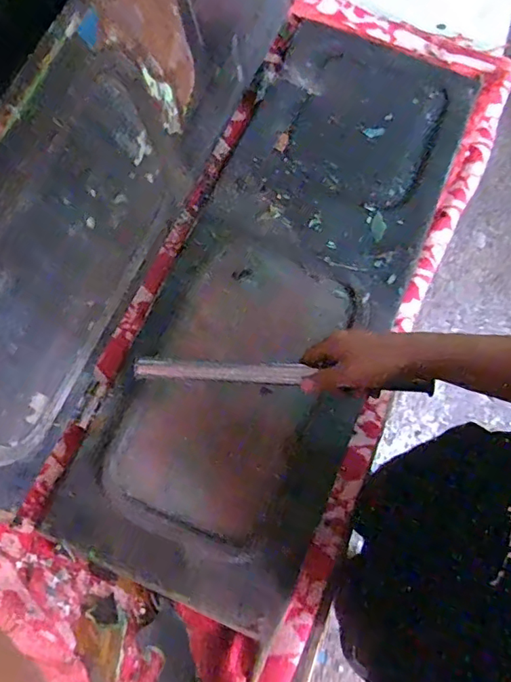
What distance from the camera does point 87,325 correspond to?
704 millimetres

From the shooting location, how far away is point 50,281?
2.029ft

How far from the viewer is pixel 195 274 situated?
0.839 metres

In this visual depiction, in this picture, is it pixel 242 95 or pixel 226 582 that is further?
pixel 242 95

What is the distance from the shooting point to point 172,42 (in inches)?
27.16

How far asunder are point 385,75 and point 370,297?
43.4 centimetres

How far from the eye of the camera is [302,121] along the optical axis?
3.086 ft

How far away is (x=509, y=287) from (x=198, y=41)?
1.204 meters

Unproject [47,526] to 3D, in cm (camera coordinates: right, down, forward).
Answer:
(-27.8, 24.8, 70.9)

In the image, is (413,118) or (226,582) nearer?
(226,582)

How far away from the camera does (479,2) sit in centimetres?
105.8

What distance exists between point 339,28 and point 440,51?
19.1 cm

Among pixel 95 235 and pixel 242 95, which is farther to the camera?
pixel 242 95

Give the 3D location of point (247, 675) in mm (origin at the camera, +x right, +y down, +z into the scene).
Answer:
(-11, 431, 682)

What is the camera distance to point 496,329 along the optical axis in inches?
60.93

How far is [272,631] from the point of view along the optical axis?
2.312 ft

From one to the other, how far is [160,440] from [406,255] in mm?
489

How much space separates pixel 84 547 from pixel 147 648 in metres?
0.156

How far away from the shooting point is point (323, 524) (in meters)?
0.758

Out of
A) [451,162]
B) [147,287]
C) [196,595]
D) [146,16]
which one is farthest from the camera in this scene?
[451,162]

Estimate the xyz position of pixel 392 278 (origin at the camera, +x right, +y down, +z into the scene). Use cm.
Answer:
(22.1, -10.1, 85.5)

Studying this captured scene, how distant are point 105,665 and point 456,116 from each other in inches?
40.28

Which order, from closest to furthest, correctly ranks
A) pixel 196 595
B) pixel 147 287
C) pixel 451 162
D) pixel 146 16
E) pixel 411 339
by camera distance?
pixel 411 339 → pixel 146 16 → pixel 196 595 → pixel 147 287 → pixel 451 162
